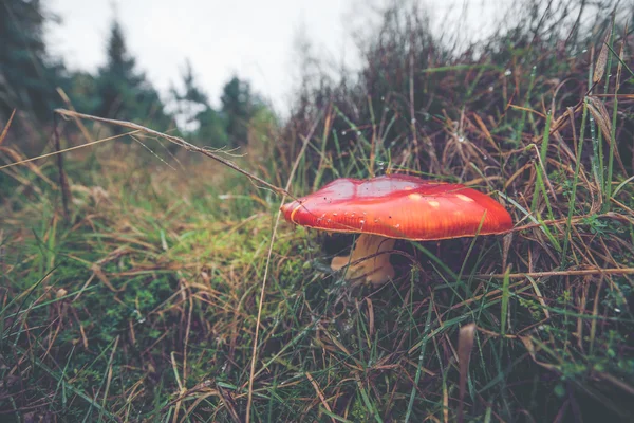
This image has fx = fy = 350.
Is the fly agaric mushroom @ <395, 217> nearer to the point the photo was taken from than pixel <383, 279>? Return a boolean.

true

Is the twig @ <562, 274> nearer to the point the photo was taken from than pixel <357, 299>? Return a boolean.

true

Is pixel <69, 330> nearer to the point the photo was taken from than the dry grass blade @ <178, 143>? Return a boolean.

false

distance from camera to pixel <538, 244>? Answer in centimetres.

22.9 centimetres

